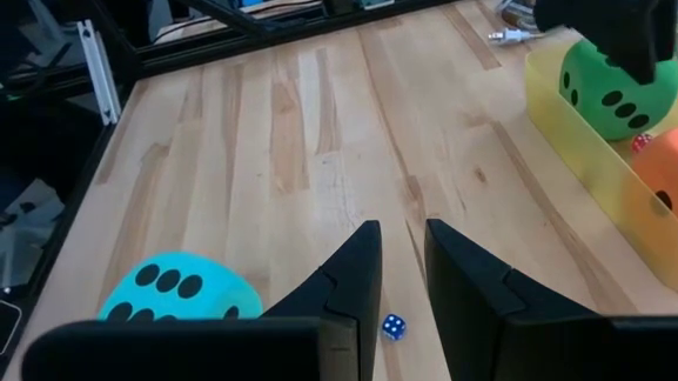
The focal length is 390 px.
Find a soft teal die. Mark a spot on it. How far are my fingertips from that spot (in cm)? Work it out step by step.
Where the fingertips would meet: at (412, 243), depth ≈ 10.9 cm
Soft teal die: at (179, 286), depth ≈ 25.5 cm
Forward = object depth − fingertip depth = 25.5 − 10.9 = 14.6 cm
Right of the fingertips ≈ -14.2 cm
Down from the fingertips ≈ 5.4 cm
Total distance = √(forward² + right² + down²) = √(14.6² + (-14.2)² + 5.4²) = 21.1 cm
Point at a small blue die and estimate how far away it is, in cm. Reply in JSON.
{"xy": [393, 326], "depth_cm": 28.8}
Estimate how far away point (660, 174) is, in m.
0.254
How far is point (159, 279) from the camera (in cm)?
26.1
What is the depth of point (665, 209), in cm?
24.8
